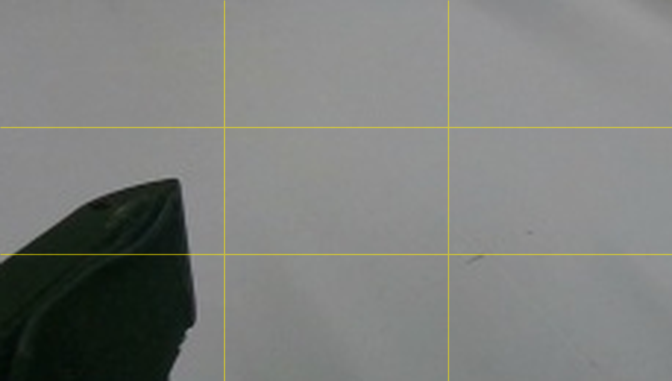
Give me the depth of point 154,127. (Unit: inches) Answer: 8.6 inches
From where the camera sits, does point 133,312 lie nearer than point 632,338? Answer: yep
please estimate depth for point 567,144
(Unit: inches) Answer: 8.0 inches
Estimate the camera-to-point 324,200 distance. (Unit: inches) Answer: 7.6 inches
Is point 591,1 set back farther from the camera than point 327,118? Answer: yep
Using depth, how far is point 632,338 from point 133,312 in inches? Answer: 5.1 inches
